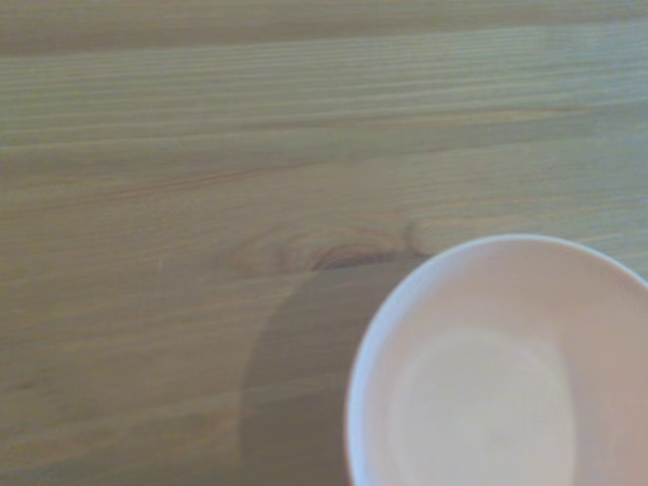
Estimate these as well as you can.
### At what distance from the camera does the surface at [541, 466] appear, in cm? Just the number.
24

### Please tell me the depth of the surface at [216, 75] as seen from the camera. (in cm) Just the number.
27

### The surface at [411, 78]: how much farther than the surface at [153, 262], in cm? Just the number.
4

